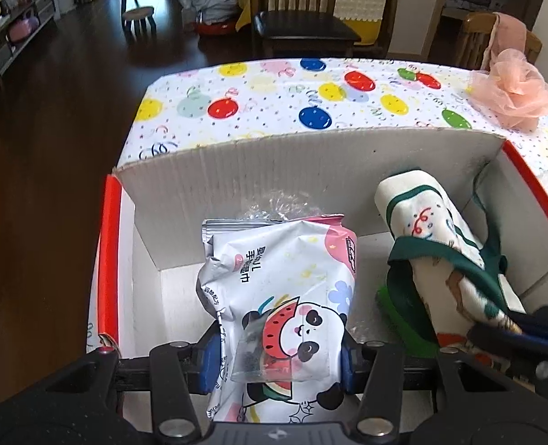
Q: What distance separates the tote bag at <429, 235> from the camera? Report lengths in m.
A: 0.165
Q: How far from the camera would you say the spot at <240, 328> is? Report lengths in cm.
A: 12.3
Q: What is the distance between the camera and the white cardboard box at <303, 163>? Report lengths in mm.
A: 206
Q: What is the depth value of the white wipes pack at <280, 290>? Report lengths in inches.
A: 5.0
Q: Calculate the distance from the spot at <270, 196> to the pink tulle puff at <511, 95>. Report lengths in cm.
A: 42.2
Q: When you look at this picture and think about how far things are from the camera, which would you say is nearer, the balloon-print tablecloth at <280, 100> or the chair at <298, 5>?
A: balloon-print tablecloth
